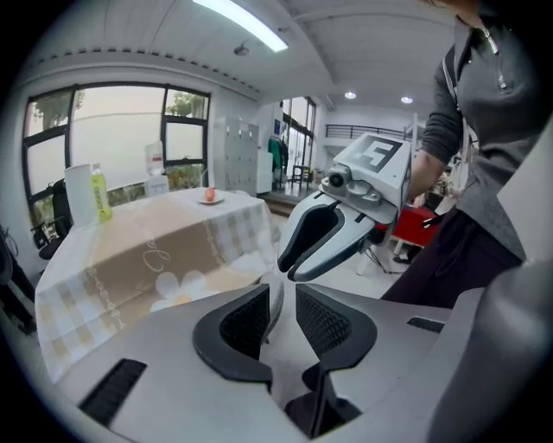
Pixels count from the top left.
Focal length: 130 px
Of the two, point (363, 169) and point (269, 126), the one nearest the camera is point (363, 169).
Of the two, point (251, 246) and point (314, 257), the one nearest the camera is point (314, 257).
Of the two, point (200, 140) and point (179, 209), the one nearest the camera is point (179, 209).
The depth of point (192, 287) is 29.2 centimetres.
